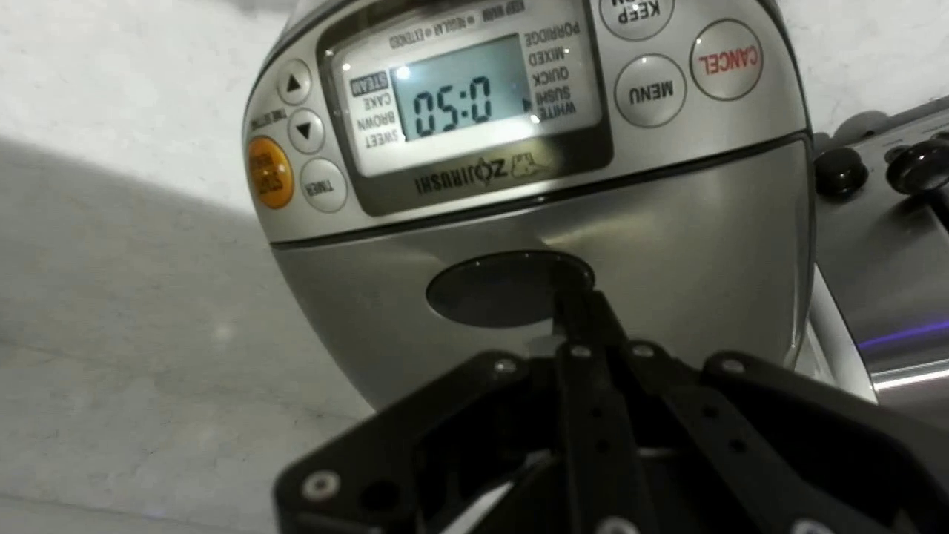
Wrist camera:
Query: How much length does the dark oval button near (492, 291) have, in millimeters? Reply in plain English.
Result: Measured along its longest side, the dark oval button near (492, 291) is about 58 millimeters.
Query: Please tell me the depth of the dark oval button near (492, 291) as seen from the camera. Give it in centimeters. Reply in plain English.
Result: The distance between the lens and the dark oval button near (492, 291) is 18.9 centimeters.
